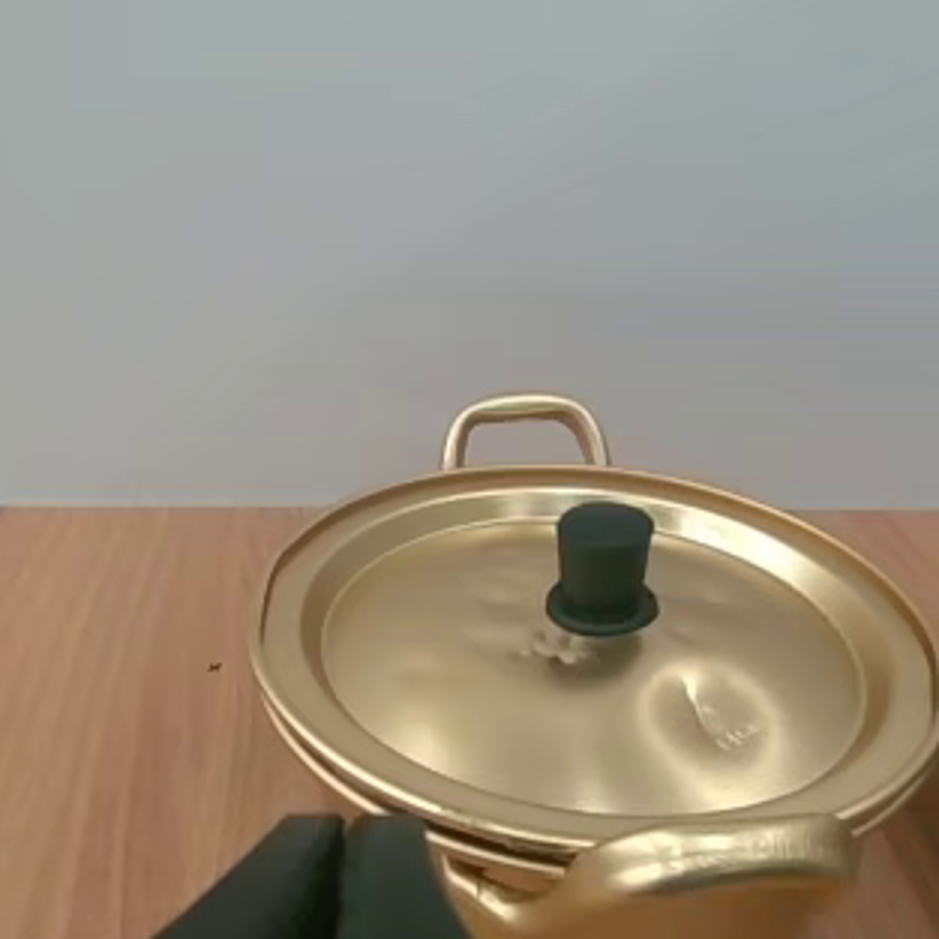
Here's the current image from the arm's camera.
> How wide must the gripper open to fit around the black knob near <598, 601>? (Unit: centimeters) Number only.
2.0
> What is the maximum extent of the black knob near <598, 601>? (Unit: centimeters) Number only.
3.2
